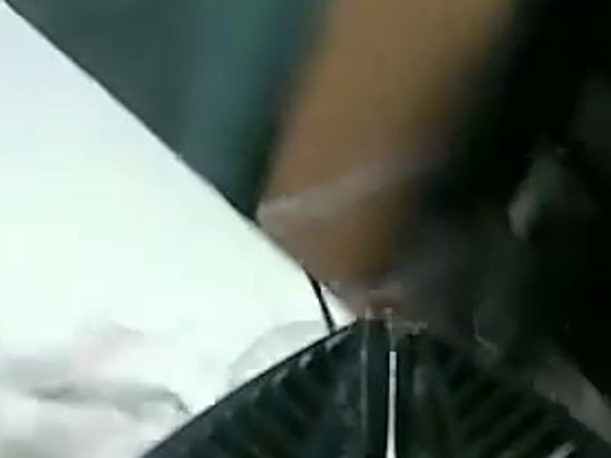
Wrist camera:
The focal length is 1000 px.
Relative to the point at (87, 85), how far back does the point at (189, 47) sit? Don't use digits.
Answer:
forty centimetres
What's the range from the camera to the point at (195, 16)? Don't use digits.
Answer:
one hundred nine centimetres
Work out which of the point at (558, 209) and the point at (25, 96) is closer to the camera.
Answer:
the point at (25, 96)
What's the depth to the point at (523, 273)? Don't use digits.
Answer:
one hundred seventy-two centimetres
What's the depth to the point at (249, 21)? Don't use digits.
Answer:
one hundred fifteen centimetres
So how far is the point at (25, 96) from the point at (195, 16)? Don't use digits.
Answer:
forty-four centimetres
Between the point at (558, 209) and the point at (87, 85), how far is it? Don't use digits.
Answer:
one hundred nine centimetres
